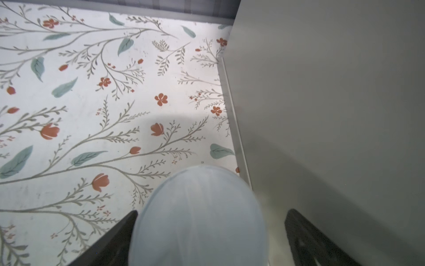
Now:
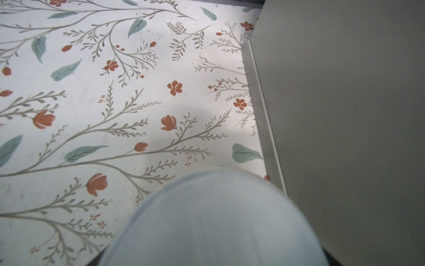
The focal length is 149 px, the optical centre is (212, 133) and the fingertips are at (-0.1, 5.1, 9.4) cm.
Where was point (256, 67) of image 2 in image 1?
[227, 80]
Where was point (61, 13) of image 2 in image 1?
[55, 35]
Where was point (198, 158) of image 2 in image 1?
[182, 157]
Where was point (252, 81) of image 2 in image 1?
[226, 91]
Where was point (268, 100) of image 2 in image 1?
[238, 107]
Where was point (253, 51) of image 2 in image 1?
[225, 65]
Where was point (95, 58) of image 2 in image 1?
[90, 75]
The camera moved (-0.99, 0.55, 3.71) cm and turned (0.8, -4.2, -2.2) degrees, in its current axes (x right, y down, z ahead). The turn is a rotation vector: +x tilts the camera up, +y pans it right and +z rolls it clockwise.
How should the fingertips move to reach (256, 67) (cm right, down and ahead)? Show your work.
Same point in image 1: (227, 80)
Lens distortion: small
Without the rotation = (227, 80) rotated by (-0.8, 4.2, 2.2) degrees = (240, 83)
Parallax in x = 240 - 256 = -16 px
Pixels from centre = 240 - 212 = 28 px
Depth = (focal length · move right - pixels from centre · move ahead) / parallax = (149 · (-0.99) - 28 · 3.71) / (-16) = (-147.51 - 103.88) / (-16) = -251.39 / (-16) = 15.7 cm
Right of the camera ≈ 4.6 cm
Down from the camera ≈ -6.5 cm
Offset = (right, down, depth) - fingertips = (4.6, -6.5, 15.7) - (-0.1, 5.1, 9.4) = (4.7, -11.6, 6.3) cm
Between the fingers? no
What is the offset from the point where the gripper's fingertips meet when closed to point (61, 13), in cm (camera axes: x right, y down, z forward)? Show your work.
Same point in image 1: (55, 35)
Lens distortion: small
Without the rotation = (55, 35) rotated by (-0.8, 4.2, 2.2) degrees = (81, 39)
Parallax in y = 39 - 13 = 26 px
Pixels from centre = 39 - 133 = -94 px
Depth = (focal length · move down - pixels from centre · move ahead) / parallax = (149 · 0.55 - (-94) · 3.71) / 26 = (81.95 - (-348.74)) / 26 = 430.69 / 26 = 16.6 cm
Right of the camera ≈ -16.8 cm
Down from the camera ≈ -12.4 cm
Offset = (right, down, depth) - fingertips = (-16.8, -12.4, 16.6) - (-0.1, 5.1, 9.4) = (-16.7, -17.5, 7.2) cm
Between the fingers? no
